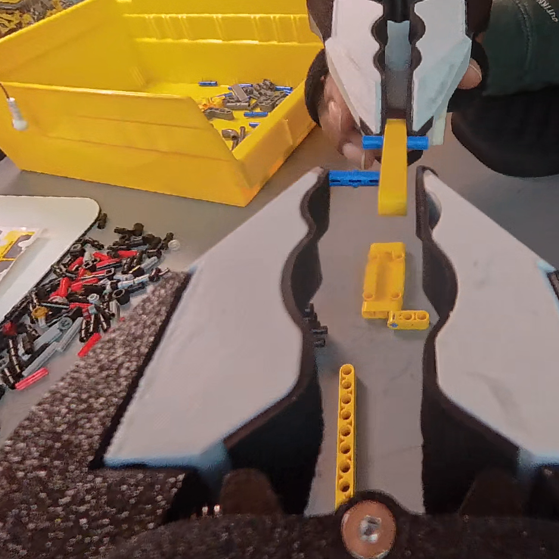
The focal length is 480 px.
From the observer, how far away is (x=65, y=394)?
82mm

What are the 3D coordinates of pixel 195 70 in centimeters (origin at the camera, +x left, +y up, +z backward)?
(9.1, 24.4, -55.6)

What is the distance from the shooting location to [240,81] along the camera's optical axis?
0.53 m

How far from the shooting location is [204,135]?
0.33m

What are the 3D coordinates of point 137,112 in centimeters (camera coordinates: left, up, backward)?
(9.3, 11.8, -34.7)

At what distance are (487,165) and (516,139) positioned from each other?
1.14 inches

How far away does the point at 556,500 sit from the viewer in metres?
0.06

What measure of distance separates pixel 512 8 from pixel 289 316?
330 millimetres

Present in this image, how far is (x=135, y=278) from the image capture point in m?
0.36

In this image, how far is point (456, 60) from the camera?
0.18 metres

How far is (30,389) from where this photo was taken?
12.65 inches

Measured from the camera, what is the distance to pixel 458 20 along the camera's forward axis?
0.643ft

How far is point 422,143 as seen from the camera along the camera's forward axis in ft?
0.54

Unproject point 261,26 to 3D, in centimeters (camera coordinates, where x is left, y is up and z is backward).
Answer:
(1.6, 25.8, -47.2)
